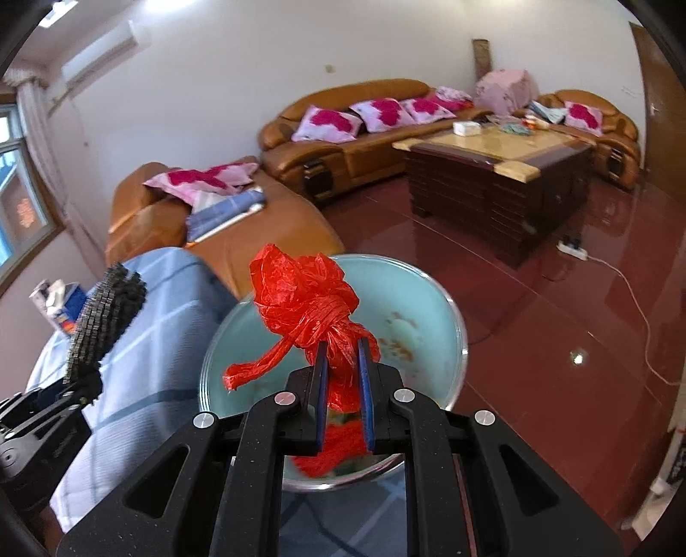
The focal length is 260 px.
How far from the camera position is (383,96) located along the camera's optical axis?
7.040 feet

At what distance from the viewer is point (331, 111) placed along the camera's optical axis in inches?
77.38

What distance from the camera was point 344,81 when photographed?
89.39 inches

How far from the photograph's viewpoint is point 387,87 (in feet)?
7.13

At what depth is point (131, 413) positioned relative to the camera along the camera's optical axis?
16.0 cm

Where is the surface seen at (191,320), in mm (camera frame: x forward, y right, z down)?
(244, -153, 40)

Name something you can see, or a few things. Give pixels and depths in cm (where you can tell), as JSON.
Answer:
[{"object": "foam sleeve", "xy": [104, 312]}, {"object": "knotted red plastic bag", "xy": [304, 300], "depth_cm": 12.9}, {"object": "pale green trash bin", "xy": [427, 307], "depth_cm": 23.5}, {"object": "red floor", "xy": [558, 342], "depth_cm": 67.6}]

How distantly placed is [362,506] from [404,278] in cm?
29.0

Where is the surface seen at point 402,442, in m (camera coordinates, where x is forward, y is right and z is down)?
(0.064, 0.018, 0.046)

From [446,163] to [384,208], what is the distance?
65.4cm

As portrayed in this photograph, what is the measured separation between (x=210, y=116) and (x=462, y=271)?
8.101 feet

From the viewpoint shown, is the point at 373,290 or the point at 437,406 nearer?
the point at 437,406

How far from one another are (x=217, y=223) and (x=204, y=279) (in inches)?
33.04

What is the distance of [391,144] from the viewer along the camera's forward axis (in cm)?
181.6

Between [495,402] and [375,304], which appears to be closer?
[375,304]

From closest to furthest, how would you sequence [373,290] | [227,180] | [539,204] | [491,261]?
[373,290] < [539,204] < [491,261] < [227,180]

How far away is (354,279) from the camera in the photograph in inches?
11.44

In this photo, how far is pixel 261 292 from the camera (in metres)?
0.13
